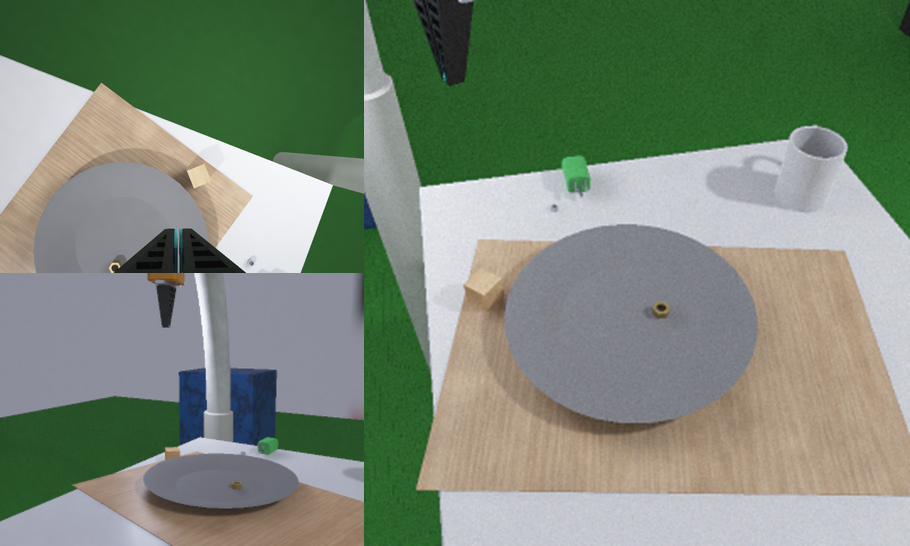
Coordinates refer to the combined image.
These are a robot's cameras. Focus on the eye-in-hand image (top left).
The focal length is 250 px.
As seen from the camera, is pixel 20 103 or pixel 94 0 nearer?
pixel 20 103

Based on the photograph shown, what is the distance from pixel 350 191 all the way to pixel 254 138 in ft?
1.697

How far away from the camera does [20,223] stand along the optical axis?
376 mm

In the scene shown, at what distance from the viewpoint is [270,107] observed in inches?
45.54

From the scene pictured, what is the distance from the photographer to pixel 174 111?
1151 millimetres

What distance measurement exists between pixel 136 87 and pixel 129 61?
12.8 cm

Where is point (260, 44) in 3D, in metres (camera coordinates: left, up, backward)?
(-0.372, 0.439, -1.165)

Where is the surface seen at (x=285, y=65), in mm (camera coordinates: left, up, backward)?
(-490, 336, -1163)

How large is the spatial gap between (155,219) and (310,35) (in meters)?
1.195

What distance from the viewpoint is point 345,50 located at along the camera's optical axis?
1.168m

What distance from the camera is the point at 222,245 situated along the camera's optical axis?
38.0 cm

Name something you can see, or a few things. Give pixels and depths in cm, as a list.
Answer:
- plate (110, 217): 37.4 cm
- nut (114, 262): 36.4 cm
- cube (198, 175): 35.4 cm

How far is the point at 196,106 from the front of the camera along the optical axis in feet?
3.783

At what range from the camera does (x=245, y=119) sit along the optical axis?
3.785ft

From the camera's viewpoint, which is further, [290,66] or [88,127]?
[290,66]

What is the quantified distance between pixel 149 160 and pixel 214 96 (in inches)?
32.77

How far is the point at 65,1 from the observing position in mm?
1161
